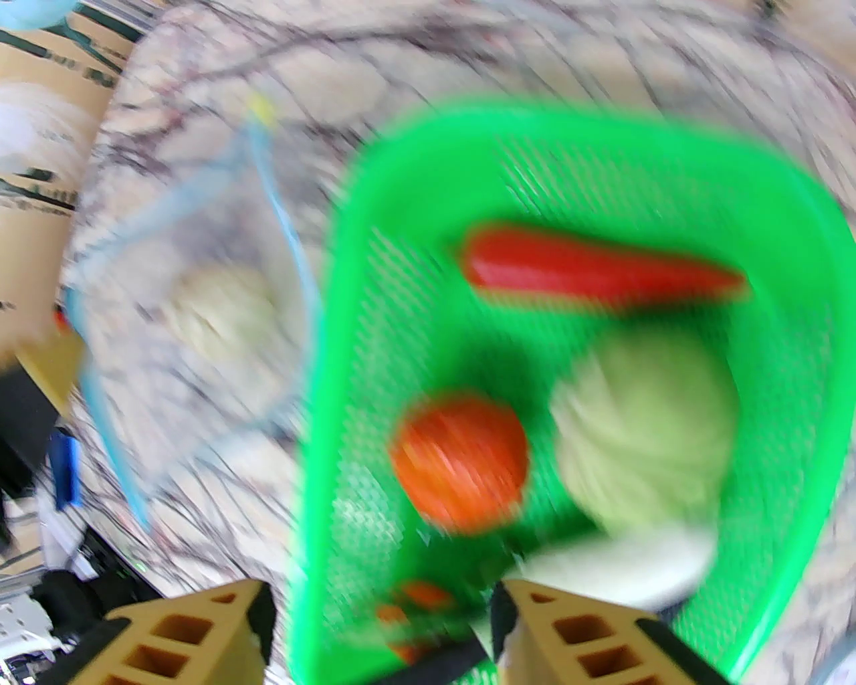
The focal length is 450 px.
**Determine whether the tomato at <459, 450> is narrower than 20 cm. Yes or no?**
Yes.

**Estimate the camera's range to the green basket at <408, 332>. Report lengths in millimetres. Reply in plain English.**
The z-distance from the camera to the green basket at <408, 332> is 248 mm.

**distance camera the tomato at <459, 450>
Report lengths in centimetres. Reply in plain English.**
Along the camera's viewing axis, the tomato at <459, 450> is 20.6 cm out.

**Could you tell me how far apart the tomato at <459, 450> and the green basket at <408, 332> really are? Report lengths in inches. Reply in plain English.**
The real-world distance between the tomato at <459, 450> and the green basket at <408, 332> is approximately 2.9 in.

